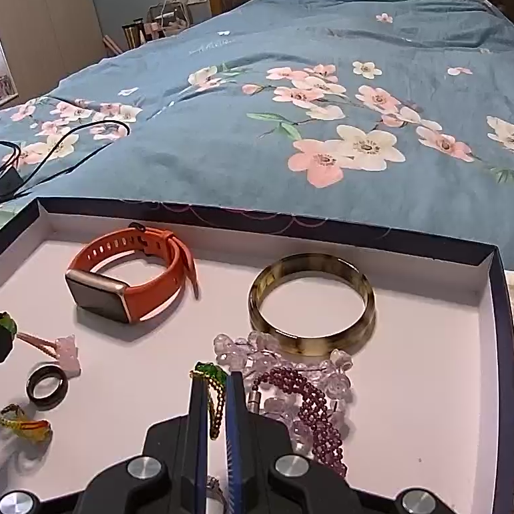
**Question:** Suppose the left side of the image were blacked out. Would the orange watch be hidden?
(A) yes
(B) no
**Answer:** (A) yes

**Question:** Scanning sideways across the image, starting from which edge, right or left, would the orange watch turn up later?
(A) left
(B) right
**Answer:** (B) right

